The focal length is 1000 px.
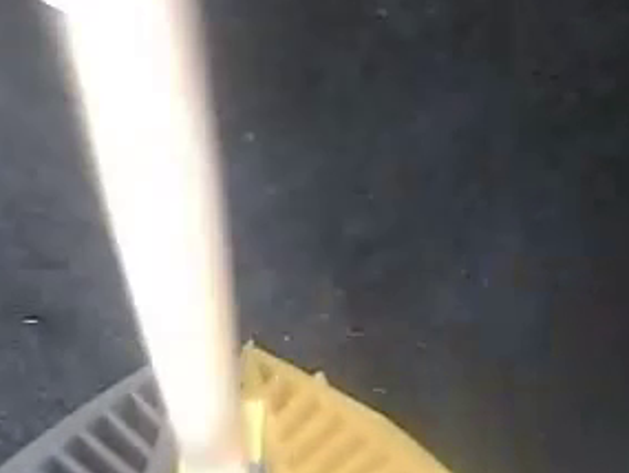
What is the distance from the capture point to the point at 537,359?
0.555ft

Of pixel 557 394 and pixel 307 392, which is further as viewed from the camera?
pixel 557 394

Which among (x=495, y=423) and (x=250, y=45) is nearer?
(x=250, y=45)

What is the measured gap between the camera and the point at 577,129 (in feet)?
0.482

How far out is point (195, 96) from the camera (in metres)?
0.137

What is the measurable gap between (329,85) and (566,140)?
0.037m

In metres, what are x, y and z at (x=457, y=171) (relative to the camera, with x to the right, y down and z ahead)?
(0.021, -0.010, 0.148)

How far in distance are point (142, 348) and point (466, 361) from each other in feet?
0.176

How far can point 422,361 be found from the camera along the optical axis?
0.167 m

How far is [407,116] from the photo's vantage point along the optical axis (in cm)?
14.2

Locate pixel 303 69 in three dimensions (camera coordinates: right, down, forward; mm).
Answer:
(-2, -23, 137)

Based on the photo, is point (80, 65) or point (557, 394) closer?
point (80, 65)

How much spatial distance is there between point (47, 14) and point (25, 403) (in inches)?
2.56

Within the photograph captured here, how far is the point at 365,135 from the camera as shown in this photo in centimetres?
14.3

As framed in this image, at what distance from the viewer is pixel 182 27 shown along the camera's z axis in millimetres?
132

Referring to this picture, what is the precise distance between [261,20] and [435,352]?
6.5 centimetres

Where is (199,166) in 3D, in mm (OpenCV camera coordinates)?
(-16, -10, 142)

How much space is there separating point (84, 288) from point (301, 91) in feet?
0.147

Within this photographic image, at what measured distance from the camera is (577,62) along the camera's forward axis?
14.1 centimetres

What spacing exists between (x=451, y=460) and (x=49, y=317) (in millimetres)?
75

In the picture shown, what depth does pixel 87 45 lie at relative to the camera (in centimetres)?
13.1
